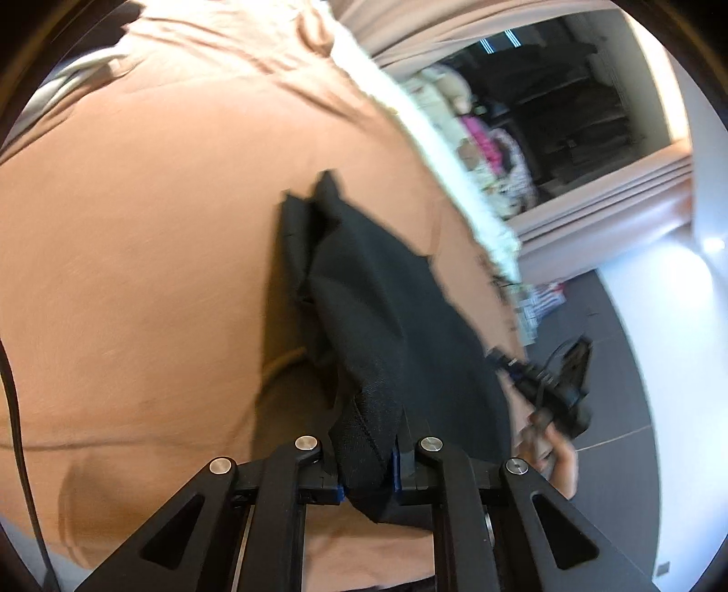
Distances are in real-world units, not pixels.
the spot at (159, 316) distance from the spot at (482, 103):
2.287 metres
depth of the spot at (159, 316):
0.134 metres
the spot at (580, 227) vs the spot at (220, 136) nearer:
the spot at (220, 136)
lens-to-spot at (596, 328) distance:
1.496 metres
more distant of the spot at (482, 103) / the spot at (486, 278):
the spot at (482, 103)
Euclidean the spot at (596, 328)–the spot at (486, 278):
1.422 metres
